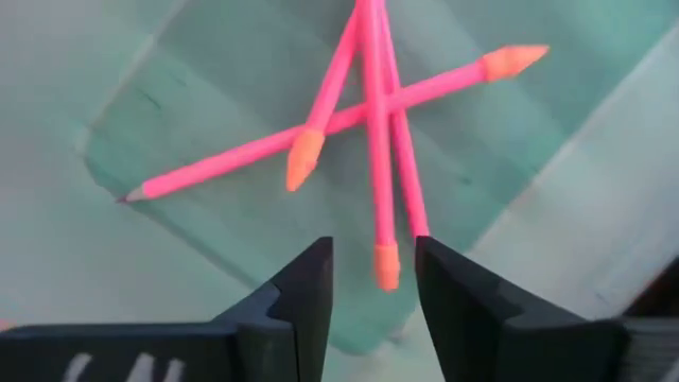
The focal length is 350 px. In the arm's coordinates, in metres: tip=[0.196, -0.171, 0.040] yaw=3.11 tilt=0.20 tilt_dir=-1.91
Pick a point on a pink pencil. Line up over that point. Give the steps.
Pink pencil: pixel (416, 208)
Where the gripper would land: (361, 212)
Gap right in the picture ~ 0.025 m
Gap up in the picture ~ 0.003 m
Picture right, in the arm's axes = (cos(yaw), sin(yaw)) = (cos(3.11), sin(3.11)) = (-1.000, 0.032)
Picture up, in the arm's axes = (-sin(yaw), cos(yaw)) = (-0.032, -1.000)
Move = gap right * picture right + gap up * picture up = 0.025 * (-1.000, 0.032) + 0.003 * (-0.032, -1.000) = (-0.025, -0.002) m
Goal = tip + move = (0.196, -0.171) + (-0.025, -0.002) = (0.171, -0.173) m
Distance to move = sqrt((-0.025)**2 + (-0.002)**2) = 0.025 m
Already lined up (within 0.02 m)? 0.025 >= 0.02, so no
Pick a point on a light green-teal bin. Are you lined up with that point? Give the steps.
Light green-teal bin: pixel (146, 83)
Where the gripper would land: (361, 212)
Gap right in the picture ~ -0.091 m
Gap up in the picture ~ 0.057 m
Picture right, in the arm's axes = (cos(yaw), sin(yaw)) = (cos(3.11), sin(3.11)) = (-1.000, 0.032)
Picture up, in the arm's axes = (-sin(yaw), cos(yaw)) = (-0.032, -1.000)
Move = gap right * picture right + gap up * picture up = -0.091 * (-1.000, 0.032) + 0.057 * (-0.032, -1.000) = (0.089, -0.060) m
Goal = tip + move = (0.196, -0.171) + (0.089, -0.060) = (0.285, -0.231) m
Distance to move = sqrt(0.089**2 + (-0.060)**2) = 0.107 m
Lined up (within 0.02 m)? 0.107 >= 0.02, so no
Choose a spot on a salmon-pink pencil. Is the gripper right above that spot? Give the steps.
Salmon-pink pencil: pixel (505, 62)
Where the gripper would land: (361, 212)
Gap right in the picture ~ 0.058 m
Gap up in the picture ~ 0.066 m
Picture right, in the arm's axes = (cos(yaw), sin(yaw)) = (cos(3.11), sin(3.11)) = (-1.000, 0.032)
Picture up, in the arm's axes = (-sin(yaw), cos(yaw)) = (-0.032, -1.000)
Move = gap right * picture right + gap up * picture up = 0.058 * (-1.000, 0.032) + 0.066 * (-0.032, -1.000) = (-0.060, -0.064) m
Goal = tip + move = (0.196, -0.171) + (-0.060, -0.064) = (0.136, -0.235) m
Distance to move = sqrt((-0.060)**2 + (-0.064)**2) = 0.088 m
Lined up (within 0.02 m)? 0.088 >= 0.02, so no
